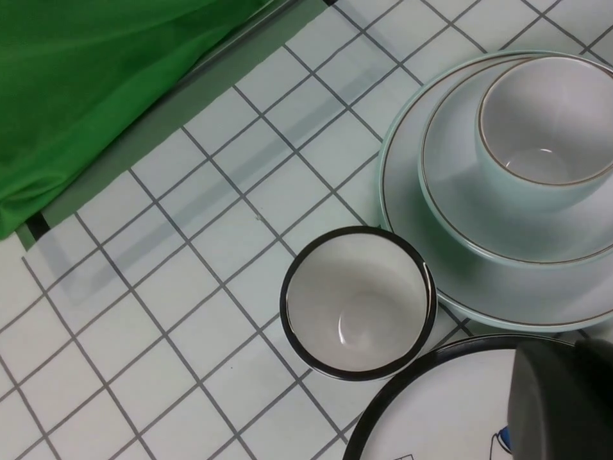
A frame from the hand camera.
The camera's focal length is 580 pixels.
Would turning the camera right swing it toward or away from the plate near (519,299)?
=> Toward.
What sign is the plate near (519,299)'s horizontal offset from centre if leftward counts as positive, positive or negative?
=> Negative.
